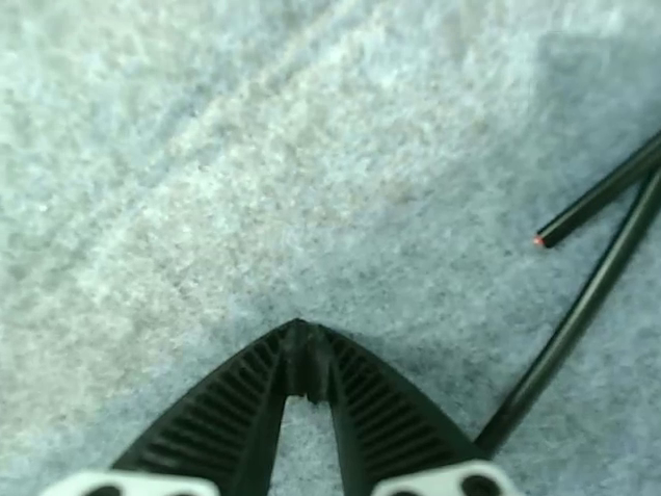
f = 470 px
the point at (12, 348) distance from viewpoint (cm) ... 15
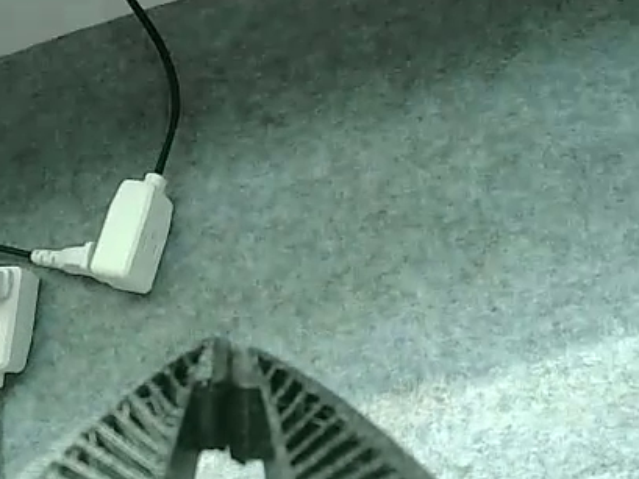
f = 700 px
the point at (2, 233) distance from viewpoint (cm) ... 36
